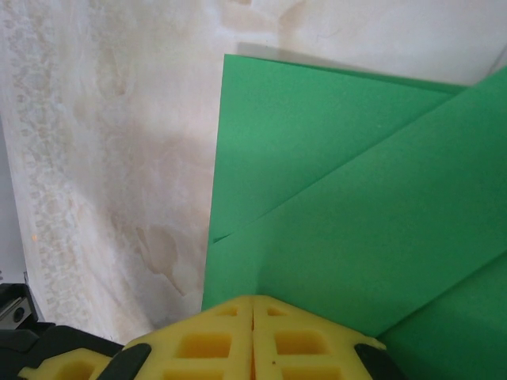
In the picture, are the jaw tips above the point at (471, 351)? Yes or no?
Yes
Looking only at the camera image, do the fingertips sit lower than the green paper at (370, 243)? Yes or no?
Yes
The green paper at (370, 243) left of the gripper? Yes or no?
No
